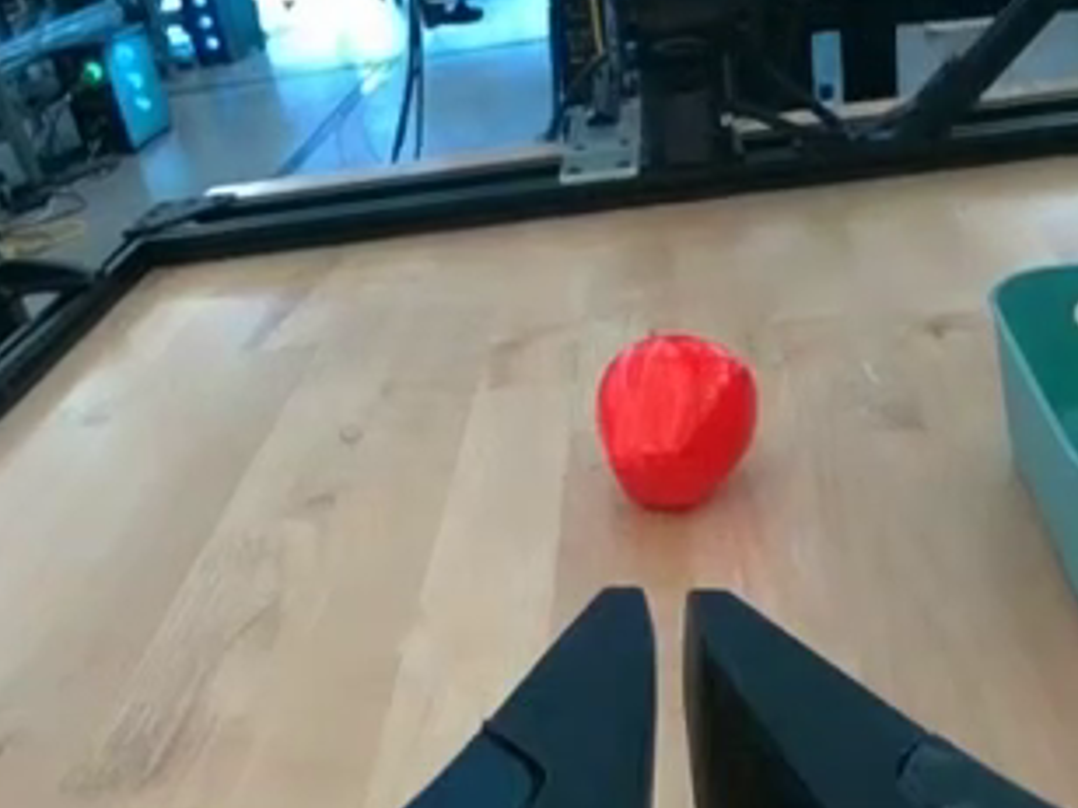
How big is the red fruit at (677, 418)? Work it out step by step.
True size: about 6.3 cm
Opposite edges: (677, 337), (677, 508)
Apparent size = 508 - 337 = 171 px
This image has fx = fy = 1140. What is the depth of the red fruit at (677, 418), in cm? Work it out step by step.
Distance = focal length * true size / apparent size = 1140 * 6.3 / 171 = 42.0 cm
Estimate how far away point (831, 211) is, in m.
0.666
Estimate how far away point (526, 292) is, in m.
0.632
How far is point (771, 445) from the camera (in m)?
0.448
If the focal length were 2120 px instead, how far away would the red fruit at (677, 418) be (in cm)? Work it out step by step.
Distance = focal length * true size / apparent size = 2120 * 6.3 / 171 = 78.1 cm
